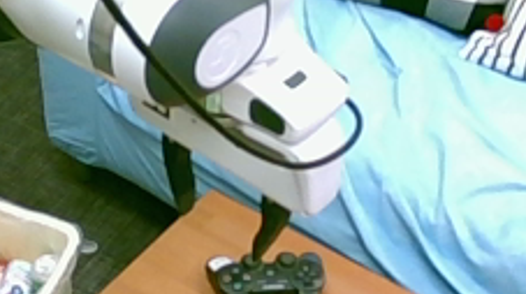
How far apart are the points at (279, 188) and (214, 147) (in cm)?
6.8
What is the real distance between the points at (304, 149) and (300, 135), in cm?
1.6
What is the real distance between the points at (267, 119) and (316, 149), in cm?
4.4
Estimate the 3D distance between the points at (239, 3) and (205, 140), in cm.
20.5
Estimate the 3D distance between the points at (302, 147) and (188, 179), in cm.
17.7
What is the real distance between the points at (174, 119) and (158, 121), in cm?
2.3
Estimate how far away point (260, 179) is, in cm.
71.9
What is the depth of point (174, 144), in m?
0.790
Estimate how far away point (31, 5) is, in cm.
58.8
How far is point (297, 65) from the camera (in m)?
0.663
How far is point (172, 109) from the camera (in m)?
0.753
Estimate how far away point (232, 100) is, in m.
0.660
